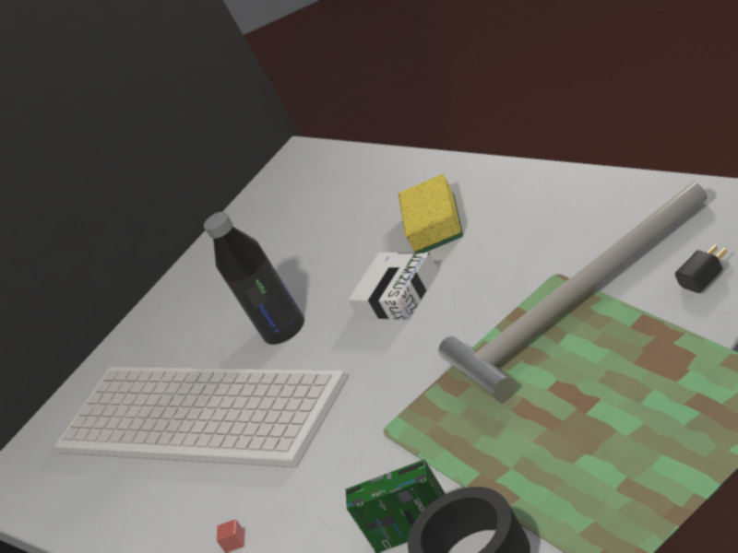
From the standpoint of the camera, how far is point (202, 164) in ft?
6.988

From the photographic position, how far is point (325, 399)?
1740 mm

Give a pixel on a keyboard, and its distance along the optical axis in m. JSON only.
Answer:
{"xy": [204, 414], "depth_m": 1.809}

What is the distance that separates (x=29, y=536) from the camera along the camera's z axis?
71.14 inches

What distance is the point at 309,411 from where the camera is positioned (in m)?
1.733

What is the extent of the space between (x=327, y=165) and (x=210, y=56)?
21.0cm

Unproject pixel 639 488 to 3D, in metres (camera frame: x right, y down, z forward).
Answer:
(0.246, 0.193, 1.461)

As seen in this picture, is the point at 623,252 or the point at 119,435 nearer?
the point at 623,252

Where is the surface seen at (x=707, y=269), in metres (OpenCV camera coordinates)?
(0.341, -0.007, 1.619)

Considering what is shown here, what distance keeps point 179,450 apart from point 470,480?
379 mm

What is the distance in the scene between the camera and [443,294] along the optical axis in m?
1.813

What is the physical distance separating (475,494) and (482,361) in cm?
20.6

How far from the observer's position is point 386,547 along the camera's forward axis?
1.542 meters

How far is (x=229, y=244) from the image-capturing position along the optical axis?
5.923 feet

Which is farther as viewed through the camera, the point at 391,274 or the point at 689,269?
the point at 391,274

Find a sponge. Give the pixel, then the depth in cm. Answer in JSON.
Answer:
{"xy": [430, 215], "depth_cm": 187.9}

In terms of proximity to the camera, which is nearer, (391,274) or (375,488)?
(375,488)

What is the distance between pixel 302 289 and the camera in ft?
6.372

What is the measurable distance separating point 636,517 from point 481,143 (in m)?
1.837
